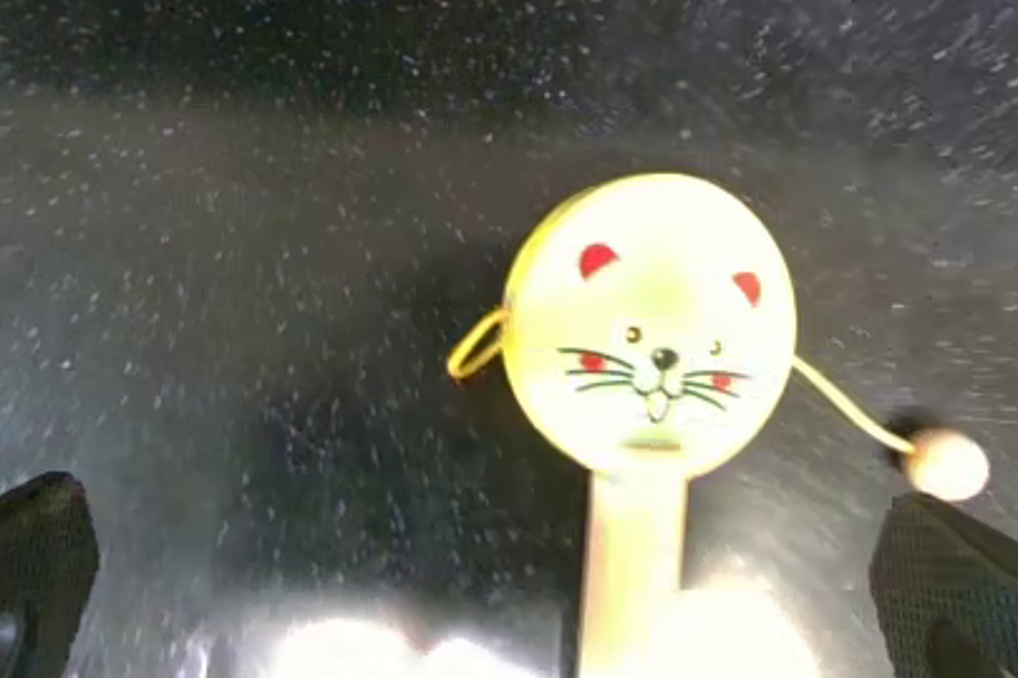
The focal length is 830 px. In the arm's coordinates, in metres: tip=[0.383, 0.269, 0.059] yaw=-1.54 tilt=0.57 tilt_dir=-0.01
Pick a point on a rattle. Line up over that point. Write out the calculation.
Rattle: at (643, 323)
Where the gripper would land: (481, 436)
Gap right in the image: about 0.023 m
Gap up in the image: about 0.021 m
Image right, in the arm's axes = (cos(yaw), sin(yaw)) = (cos(-1.54), sin(-1.54)) = (0.031, -1.000)
Image up, in the arm's axes = (-sin(yaw), cos(yaw)) = (1.000, 0.031)
Move = gap right * image right + gap up * image up = 0.023 * (0.031, -1.000) + 0.021 * (1.000, 0.031) = (0.022, -0.022) m
Goal = tip + move = (0.383, 0.269) + (0.022, -0.022) = (0.405, 0.247) m
Length of the move = sqrt(0.022^2 + (-0.022)^2) = 0.031 m
Lined up before the move (within 0.02 m)? 0.031 >= 0.02, so no
